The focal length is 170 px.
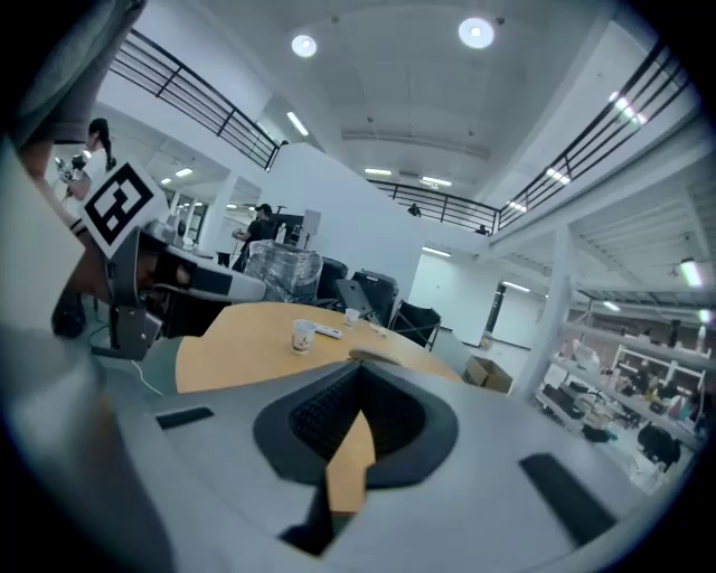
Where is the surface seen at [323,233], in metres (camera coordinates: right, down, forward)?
(-0.647, -0.844, 2.943)

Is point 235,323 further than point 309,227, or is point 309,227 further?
point 309,227

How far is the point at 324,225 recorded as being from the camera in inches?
116.24

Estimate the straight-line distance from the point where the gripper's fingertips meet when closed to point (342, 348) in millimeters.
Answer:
531

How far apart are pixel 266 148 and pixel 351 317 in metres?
5.418

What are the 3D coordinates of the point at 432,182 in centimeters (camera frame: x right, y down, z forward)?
(286.6, -384.3, 584.2)

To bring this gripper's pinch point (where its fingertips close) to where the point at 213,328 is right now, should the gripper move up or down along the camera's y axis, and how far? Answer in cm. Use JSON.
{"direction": "down", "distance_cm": 9.3}

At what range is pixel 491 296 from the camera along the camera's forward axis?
408.9 cm

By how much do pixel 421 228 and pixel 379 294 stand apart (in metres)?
1.406

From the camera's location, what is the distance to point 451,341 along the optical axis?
3648mm

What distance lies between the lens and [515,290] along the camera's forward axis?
13.197 feet

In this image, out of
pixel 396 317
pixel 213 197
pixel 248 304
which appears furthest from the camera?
pixel 213 197

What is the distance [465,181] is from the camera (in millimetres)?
5151

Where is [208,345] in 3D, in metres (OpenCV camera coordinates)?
(-0.386, 0.166, 0.330)

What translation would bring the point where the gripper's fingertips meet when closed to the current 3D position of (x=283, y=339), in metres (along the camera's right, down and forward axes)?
(-0.248, 0.146, 0.413)

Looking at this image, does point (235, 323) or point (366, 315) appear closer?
point (235, 323)

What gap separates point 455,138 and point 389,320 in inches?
216.31

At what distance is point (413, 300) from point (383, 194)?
315.0 cm

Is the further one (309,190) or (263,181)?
(263,181)

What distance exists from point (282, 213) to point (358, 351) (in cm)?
363.3

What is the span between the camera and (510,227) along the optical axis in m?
2.422

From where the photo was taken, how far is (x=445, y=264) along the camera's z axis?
4552 millimetres

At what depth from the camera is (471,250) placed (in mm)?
3511

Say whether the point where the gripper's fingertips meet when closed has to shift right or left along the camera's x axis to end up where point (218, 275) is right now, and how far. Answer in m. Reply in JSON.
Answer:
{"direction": "left", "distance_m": 0.114}

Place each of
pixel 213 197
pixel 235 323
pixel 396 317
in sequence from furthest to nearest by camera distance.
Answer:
1. pixel 213 197
2. pixel 396 317
3. pixel 235 323

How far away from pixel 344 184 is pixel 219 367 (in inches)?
130.18

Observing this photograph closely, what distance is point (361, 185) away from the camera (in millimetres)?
2816
